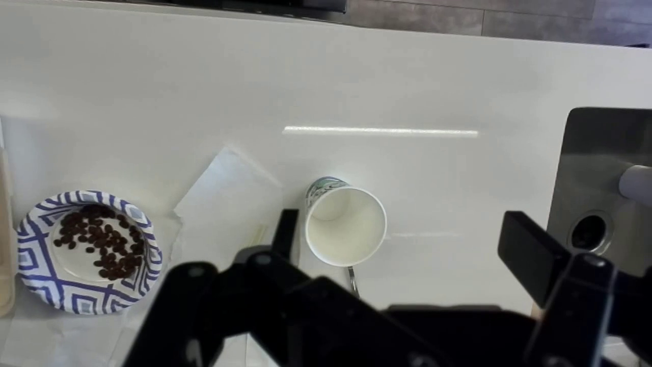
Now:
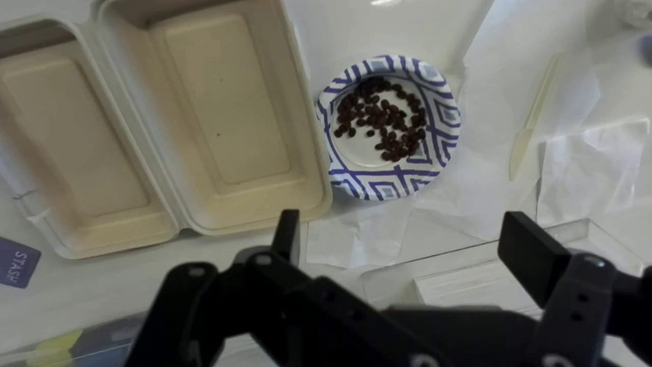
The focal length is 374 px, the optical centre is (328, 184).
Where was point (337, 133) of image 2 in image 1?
[57, 243]
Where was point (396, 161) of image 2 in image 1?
[112, 280]
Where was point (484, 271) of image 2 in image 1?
out of view
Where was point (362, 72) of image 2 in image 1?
[73, 200]
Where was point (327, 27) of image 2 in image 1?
[64, 156]
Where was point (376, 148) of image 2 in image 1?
[94, 263]
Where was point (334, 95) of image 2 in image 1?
[44, 211]
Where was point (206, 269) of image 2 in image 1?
on the gripper
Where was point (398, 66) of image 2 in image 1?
[107, 203]
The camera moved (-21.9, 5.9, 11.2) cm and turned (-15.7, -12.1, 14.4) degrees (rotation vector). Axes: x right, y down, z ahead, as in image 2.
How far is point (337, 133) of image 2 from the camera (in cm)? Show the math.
Same point in image 1: (57, 243)
Lens distortion: small
Without the rotation = (57, 243) rotated by (15.7, 12.1, -14.4) degrees = (175, 188)
Parallax in x = 175 - 337 = -162 px
Pixels from centre = 175 - 328 = -153 px
Depth = (focal length × move right - pixels from centre × move ahead) / parallax = (374 × (-21.9) - (-153) × 11.2) / (-162) = (-8190.6 - (-1713.6)) / (-162) = -6477 / (-162) = 40.0 cm
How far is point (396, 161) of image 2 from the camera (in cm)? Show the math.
Same point in image 1: (112, 280)
Lens distortion: small
Without the rotation = (112, 280) rotated by (15.7, 12.1, -14.4) degrees = (228, 207)
Parallax in x = 228 - 396 = -168 px
Pixels from centre = 228 - 328 = -100 px
Depth = (focal length × move right - pixels from centre × move ahead) / parallax = (374 × (-21.9) - (-100) × 11.2) / (-168) = (-8190.6 - (-1120)) / (-168) = -7070.6 / (-168) = 42.1 cm
